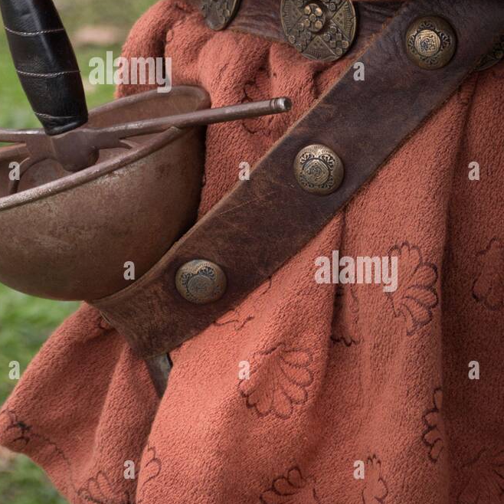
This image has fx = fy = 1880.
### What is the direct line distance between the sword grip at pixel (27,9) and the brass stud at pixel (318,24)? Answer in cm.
16.0

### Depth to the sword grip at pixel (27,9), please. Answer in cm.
101.0

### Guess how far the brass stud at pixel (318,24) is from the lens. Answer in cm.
103.0

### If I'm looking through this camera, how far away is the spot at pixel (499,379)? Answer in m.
1.027

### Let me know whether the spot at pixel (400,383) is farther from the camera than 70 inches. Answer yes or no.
No.

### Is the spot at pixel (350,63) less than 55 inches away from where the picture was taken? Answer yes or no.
Yes.

